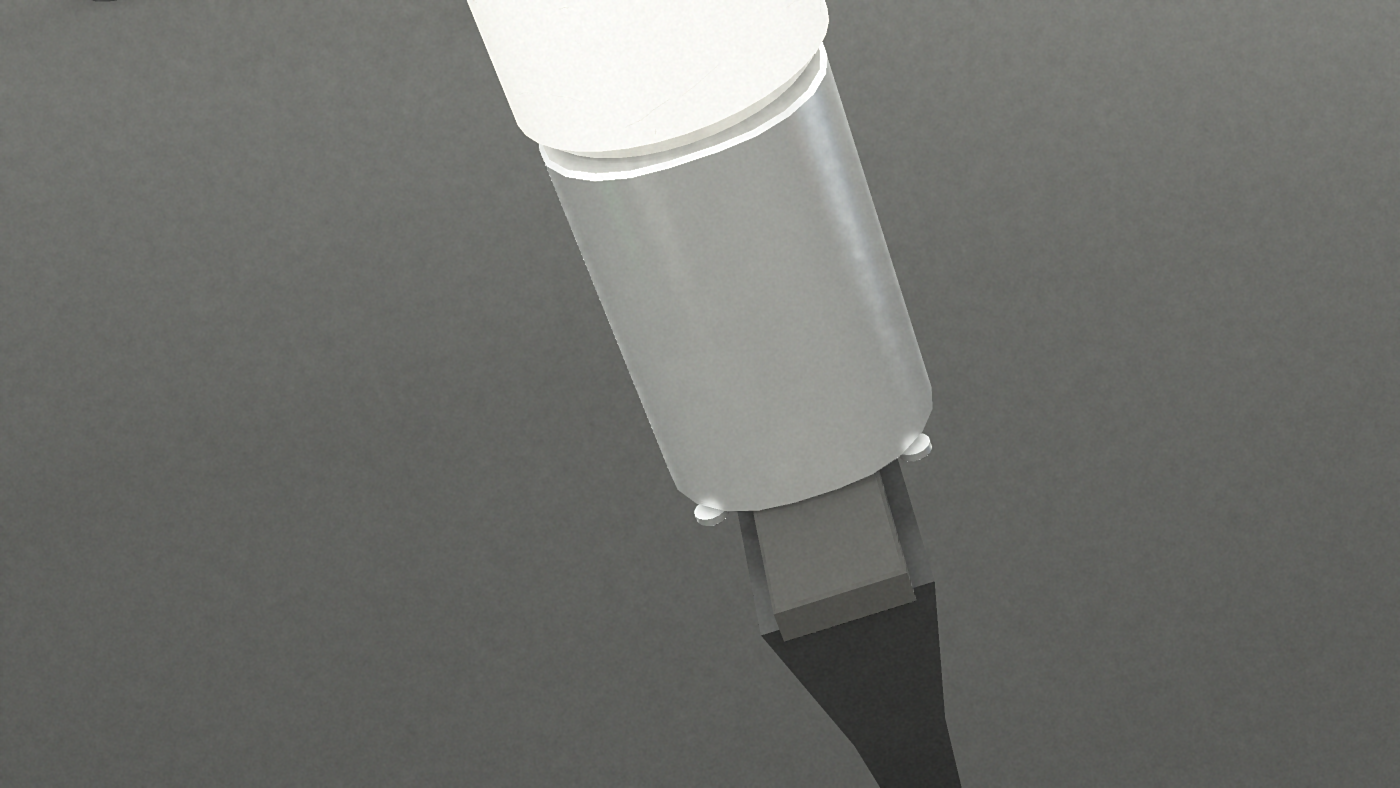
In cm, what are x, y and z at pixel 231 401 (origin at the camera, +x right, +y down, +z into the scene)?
(-23.6, 0.4, 114.5)

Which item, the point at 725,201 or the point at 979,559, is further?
the point at 979,559

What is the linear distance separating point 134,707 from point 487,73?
38.14 inches

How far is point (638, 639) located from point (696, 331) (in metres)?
0.61

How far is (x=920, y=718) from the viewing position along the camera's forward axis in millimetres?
339

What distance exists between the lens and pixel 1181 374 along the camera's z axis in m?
1.16

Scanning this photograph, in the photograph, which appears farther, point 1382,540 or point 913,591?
point 1382,540

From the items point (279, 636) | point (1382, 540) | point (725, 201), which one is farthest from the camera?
point (1382, 540)

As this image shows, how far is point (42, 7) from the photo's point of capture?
2.00 meters

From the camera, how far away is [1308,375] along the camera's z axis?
3.779 feet

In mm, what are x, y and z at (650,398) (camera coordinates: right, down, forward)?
(-7, 1, 319)

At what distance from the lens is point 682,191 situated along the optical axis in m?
0.29

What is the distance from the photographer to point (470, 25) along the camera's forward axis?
1.91m

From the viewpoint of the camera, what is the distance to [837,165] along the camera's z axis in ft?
0.99

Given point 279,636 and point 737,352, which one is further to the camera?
point 279,636

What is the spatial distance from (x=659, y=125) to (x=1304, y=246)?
111.3 cm

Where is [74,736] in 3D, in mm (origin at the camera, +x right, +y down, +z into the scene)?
(-232, 127, 843)

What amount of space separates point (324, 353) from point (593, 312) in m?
0.15

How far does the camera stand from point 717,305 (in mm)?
302

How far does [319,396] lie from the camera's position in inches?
45.23

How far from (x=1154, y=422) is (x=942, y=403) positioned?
0.340ft

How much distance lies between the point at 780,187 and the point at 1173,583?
681 mm

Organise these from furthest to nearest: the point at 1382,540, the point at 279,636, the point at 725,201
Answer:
the point at 1382,540 > the point at 279,636 > the point at 725,201
